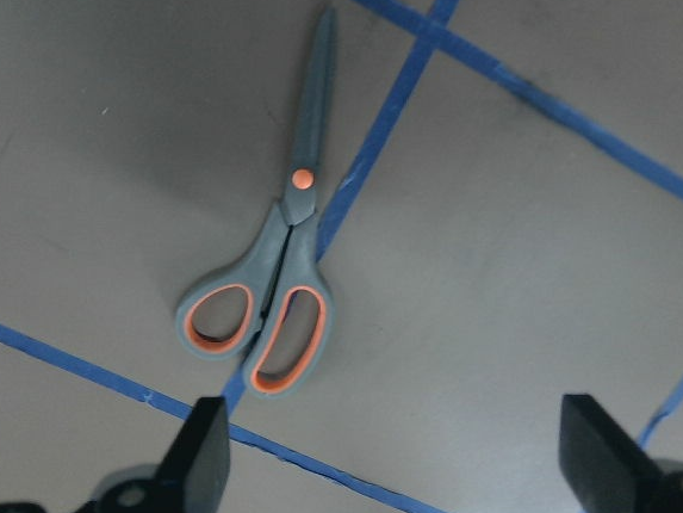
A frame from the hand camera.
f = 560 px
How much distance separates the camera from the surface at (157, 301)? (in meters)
0.292 m.
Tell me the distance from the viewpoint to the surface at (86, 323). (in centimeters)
29.4 cm.
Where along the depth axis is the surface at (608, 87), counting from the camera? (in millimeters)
273 mm.
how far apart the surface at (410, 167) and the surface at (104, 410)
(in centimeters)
21.2 cm.
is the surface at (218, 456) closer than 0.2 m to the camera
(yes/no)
Yes.
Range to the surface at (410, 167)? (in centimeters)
28.0 cm.
